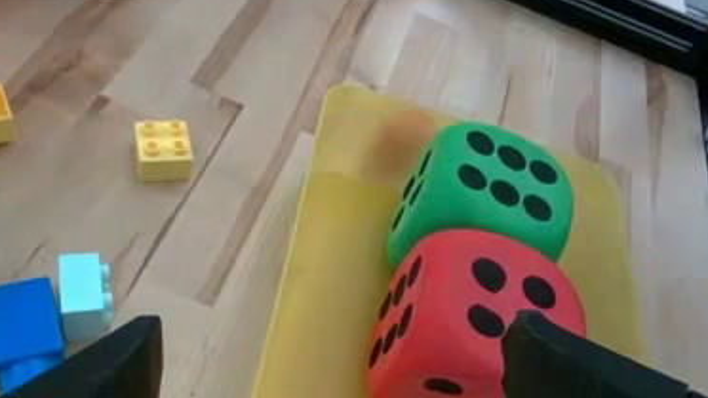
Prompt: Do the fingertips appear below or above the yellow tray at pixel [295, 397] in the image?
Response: Above

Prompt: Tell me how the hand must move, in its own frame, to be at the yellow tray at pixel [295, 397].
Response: Right: 0.2 centimeters, down: 13.4 centimeters and forward: 17.4 centimeters

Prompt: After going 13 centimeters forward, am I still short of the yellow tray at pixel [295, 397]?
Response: Yes

